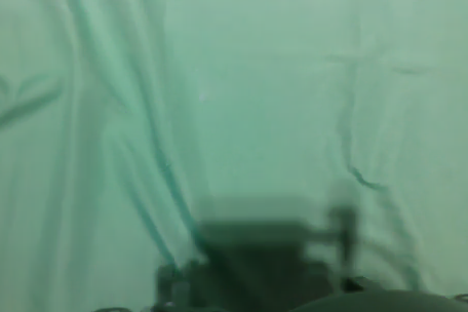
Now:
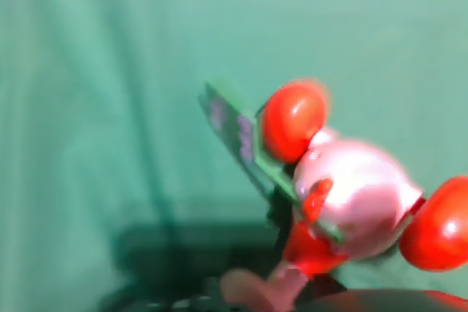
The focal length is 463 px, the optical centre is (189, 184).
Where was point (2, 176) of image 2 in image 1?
[60, 151]
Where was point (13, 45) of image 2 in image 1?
[72, 69]
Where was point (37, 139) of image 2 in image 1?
[83, 129]
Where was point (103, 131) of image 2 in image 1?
[124, 126]
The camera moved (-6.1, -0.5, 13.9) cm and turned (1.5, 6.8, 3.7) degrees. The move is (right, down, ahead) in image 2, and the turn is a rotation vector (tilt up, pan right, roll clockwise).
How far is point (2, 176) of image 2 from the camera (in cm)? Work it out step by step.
In image 1: (60, 151)
Lens distortion: small
Without the rotation = (60, 151) rotated by (-1.5, -6.8, -3.7) degrees = (-3, 173)
Parallax in x = -3 − 2 = -5 px, too small to triangulate
Estimated depth ≈ 26.4 cm
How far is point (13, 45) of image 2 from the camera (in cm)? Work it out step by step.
In image 1: (72, 69)
Lens distortion: small
Without the rotation = (72, 69) rotated by (-1.5, -6.8, -3.7) degrees = (5, 87)
Parallax in y = 87 − 45 = 42 px
Pixels from centre = 87 − 184 = -97 px
Depth = (focal length × move down − pixels from centre × move ahead) / parallax = (463 × (-0.5) − (-97) × 13.9) / 42 = (-231.5 − (-1348.3)) / 42 = 1116.8 / 42 = 26.6 cm
